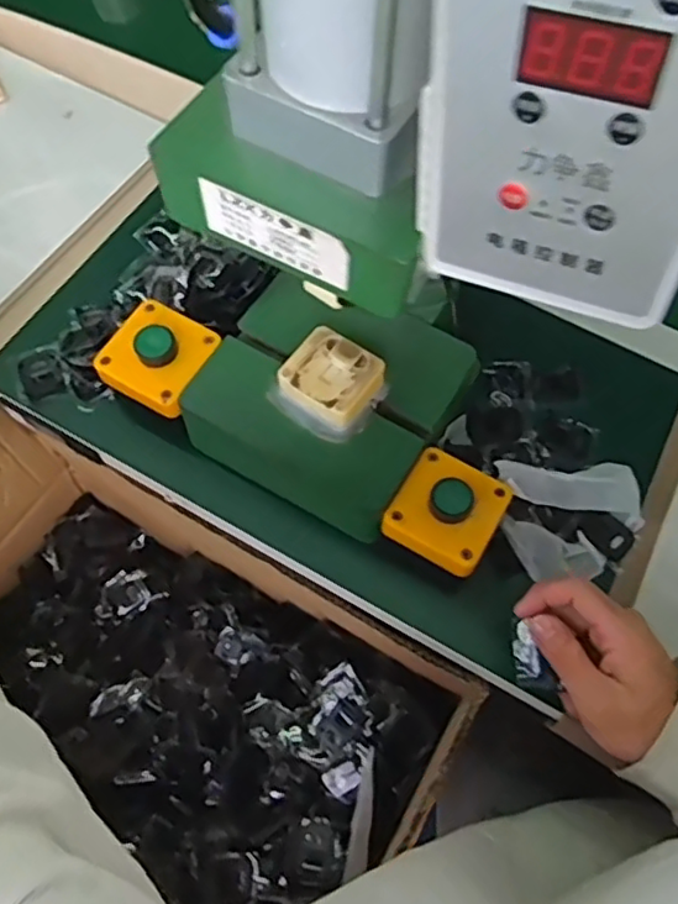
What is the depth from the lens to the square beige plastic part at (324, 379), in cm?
49.4
